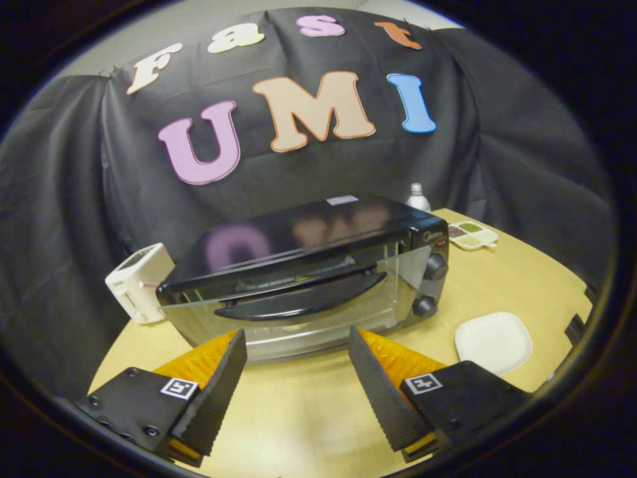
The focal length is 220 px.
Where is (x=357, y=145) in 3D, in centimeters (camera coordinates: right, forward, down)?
(13.2, 64.1, -35.0)

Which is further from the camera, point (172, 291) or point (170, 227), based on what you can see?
point (170, 227)

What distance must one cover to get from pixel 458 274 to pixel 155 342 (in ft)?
2.275

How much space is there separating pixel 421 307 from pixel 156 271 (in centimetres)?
55.7

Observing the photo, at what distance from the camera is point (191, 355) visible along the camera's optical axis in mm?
89

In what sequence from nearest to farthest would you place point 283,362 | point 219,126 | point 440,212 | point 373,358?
1. point 373,358
2. point 283,362
3. point 219,126
4. point 440,212

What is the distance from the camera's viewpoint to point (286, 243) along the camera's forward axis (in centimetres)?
24.1

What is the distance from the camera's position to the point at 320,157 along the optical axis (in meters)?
0.644

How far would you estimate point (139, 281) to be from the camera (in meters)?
0.345

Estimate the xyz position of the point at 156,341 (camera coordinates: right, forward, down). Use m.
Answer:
(-0.355, 0.327, 0.259)

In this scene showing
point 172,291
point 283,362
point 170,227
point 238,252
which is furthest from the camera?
point 170,227

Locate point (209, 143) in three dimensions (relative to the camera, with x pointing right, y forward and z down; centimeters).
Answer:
(-34.3, 57.5, -36.0)

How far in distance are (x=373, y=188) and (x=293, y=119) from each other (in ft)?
1.216

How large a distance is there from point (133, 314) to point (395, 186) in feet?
2.999

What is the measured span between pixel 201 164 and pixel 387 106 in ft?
2.191

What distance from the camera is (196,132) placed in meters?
0.551

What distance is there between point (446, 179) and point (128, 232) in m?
1.312

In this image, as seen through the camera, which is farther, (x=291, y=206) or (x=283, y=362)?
(x=291, y=206)

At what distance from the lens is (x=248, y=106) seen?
1.768ft

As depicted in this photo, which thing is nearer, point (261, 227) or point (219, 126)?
point (261, 227)

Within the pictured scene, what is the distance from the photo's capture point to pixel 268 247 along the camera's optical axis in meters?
0.238

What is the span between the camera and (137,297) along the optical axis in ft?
1.132

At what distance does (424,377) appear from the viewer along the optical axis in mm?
66
